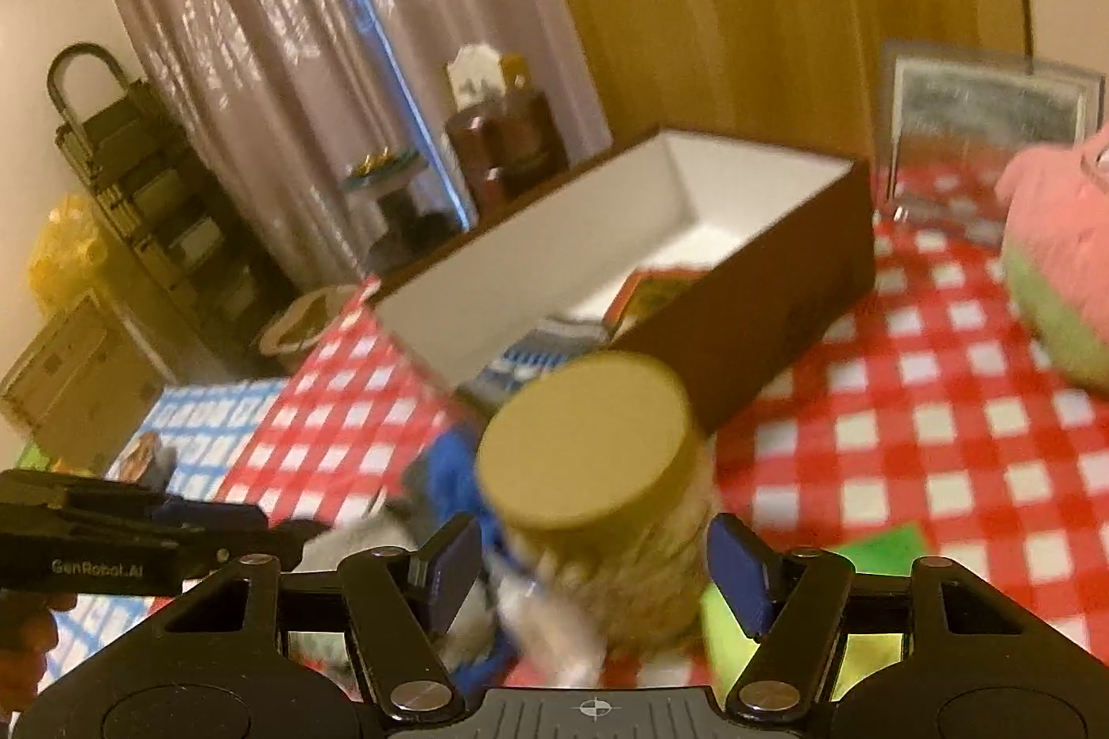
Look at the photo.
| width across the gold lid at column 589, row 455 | 9 cm. |
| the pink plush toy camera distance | 25 cm. |
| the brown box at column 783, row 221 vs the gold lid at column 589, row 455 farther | The brown box. |
